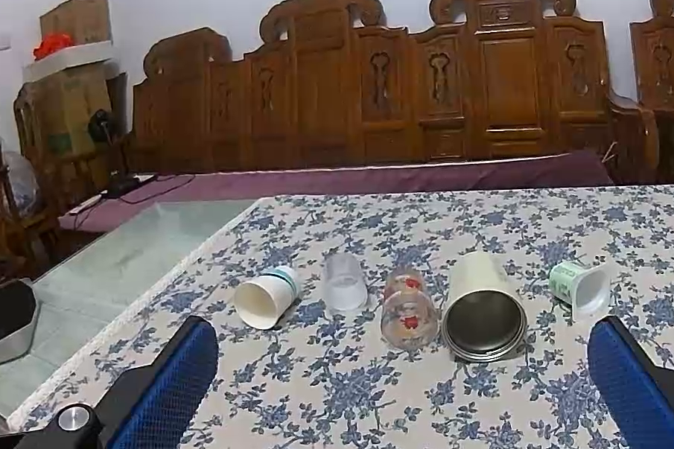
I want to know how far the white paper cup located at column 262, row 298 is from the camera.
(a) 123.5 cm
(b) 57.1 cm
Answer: b
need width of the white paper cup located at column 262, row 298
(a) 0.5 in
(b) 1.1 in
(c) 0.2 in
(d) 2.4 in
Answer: d
